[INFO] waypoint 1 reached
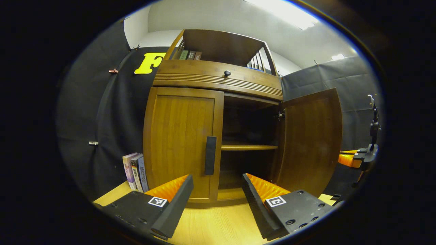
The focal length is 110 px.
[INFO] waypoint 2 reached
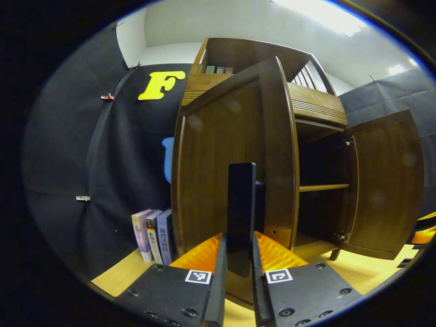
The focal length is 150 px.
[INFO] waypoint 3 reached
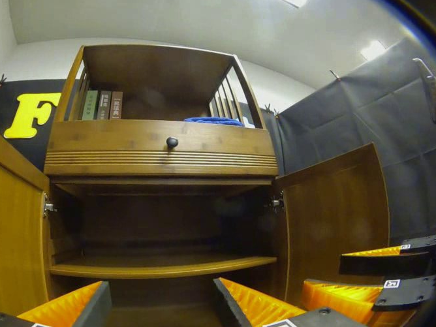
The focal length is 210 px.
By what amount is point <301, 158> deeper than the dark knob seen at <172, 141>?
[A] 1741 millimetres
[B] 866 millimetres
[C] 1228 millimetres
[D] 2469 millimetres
[B]

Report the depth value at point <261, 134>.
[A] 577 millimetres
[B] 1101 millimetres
[A]

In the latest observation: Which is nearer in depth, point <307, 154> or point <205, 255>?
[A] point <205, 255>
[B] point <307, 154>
[A]

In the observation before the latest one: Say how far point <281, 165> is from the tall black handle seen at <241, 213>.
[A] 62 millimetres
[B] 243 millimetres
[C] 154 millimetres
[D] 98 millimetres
[A]

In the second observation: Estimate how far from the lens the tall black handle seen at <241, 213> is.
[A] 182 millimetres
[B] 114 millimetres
[B]

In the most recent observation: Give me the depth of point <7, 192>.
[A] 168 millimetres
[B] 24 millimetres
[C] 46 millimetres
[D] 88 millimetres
[A]

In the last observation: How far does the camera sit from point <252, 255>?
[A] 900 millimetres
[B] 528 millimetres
[B]

